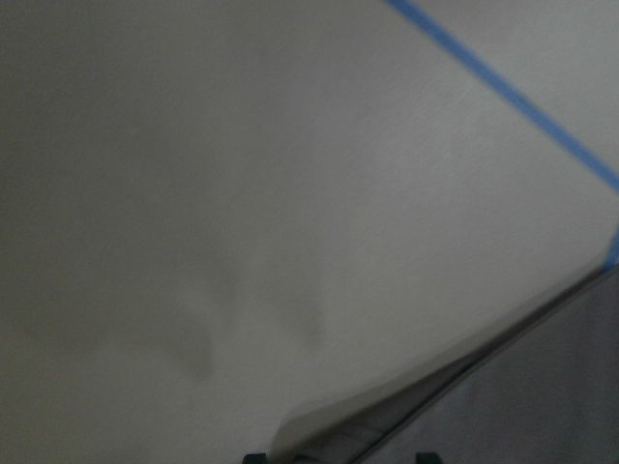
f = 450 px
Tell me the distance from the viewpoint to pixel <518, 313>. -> Around 251 millimetres.
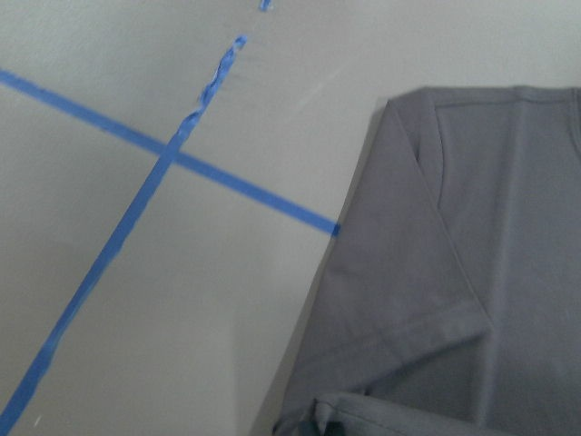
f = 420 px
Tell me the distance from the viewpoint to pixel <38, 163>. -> Around 279 millimetres.
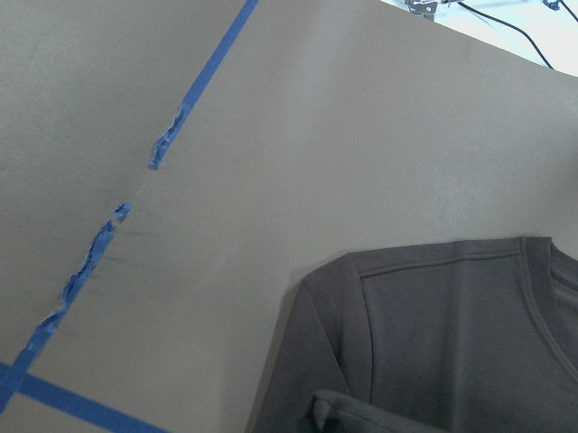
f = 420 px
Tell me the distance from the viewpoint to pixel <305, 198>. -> Around 301 millimetres.
